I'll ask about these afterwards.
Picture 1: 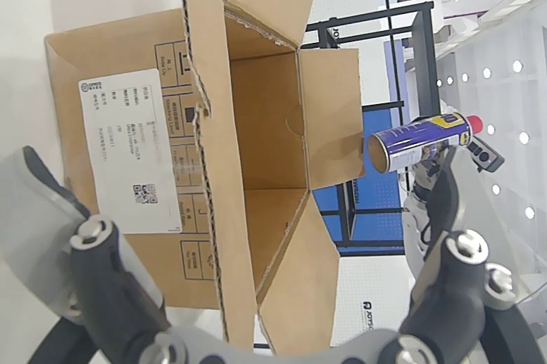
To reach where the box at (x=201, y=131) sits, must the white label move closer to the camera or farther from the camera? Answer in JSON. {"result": "closer"}
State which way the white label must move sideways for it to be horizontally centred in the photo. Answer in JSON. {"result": "right"}
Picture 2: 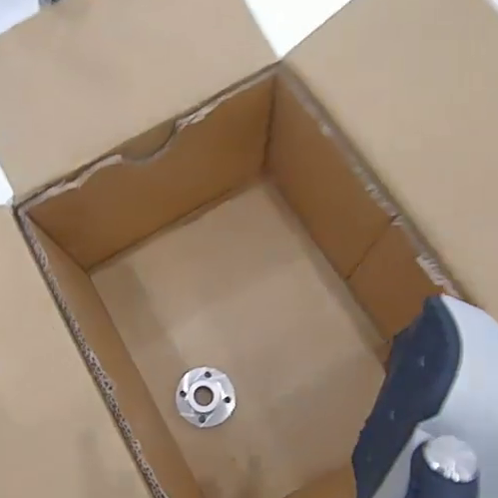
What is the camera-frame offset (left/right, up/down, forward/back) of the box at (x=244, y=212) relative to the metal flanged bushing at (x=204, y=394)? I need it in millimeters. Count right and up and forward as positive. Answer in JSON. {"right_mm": 44, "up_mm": 182, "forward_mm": 44}
